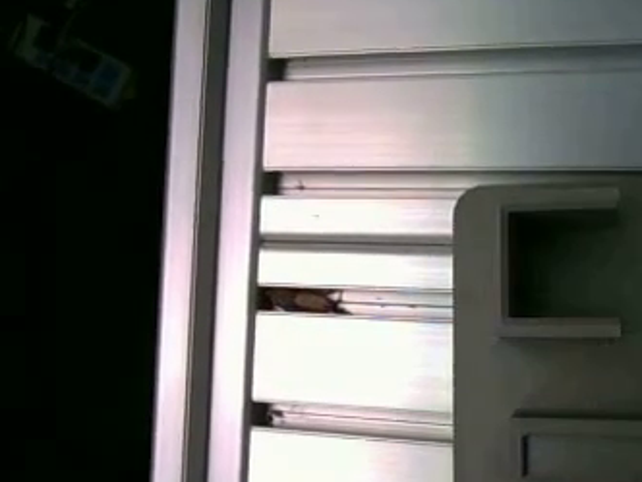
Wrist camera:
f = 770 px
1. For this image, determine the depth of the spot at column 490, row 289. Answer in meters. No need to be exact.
0.23 meters, roughly.
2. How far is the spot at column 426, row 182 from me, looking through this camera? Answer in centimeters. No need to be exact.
Roughly 25 centimeters from the viewpoint.
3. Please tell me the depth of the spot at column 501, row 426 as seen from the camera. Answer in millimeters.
Depth: 224 millimeters.
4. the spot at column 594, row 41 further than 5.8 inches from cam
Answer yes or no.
yes
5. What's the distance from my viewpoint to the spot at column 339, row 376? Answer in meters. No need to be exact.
It's 0.25 meters away.
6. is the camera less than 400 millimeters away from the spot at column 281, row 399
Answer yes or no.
yes
